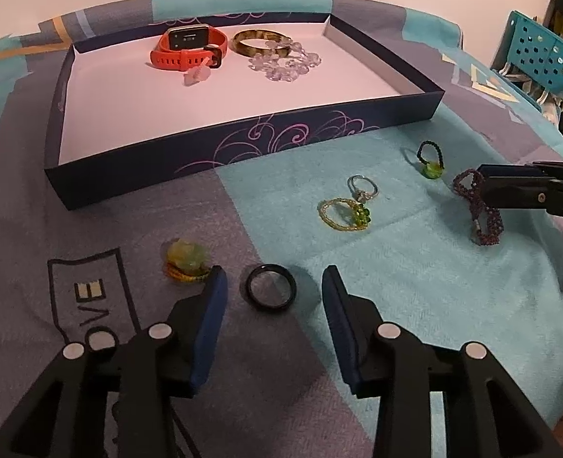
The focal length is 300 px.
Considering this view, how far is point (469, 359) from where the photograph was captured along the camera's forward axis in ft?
0.209

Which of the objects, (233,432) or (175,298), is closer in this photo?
(233,432)

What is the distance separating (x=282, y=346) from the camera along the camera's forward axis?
0.389ft

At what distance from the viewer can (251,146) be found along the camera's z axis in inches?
6.53

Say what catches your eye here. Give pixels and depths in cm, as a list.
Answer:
- tray (223, 157): 16.3 cm

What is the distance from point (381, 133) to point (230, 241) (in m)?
0.145

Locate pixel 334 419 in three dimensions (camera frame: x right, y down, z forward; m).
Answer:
(0.022, 0.078, 0.103)

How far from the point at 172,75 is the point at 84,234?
15.8 cm

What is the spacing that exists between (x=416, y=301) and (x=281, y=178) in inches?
3.94

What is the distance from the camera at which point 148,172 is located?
14.3cm

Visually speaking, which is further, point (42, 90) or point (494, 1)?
point (494, 1)

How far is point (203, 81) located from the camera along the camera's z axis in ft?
0.703

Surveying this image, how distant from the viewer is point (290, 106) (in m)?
0.211

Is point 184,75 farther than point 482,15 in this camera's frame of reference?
No

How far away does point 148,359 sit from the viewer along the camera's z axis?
0.220ft

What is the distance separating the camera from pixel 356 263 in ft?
0.480

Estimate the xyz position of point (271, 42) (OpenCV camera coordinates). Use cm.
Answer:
(-1.0, -19.6, 27.3)

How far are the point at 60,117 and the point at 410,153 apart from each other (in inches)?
9.67
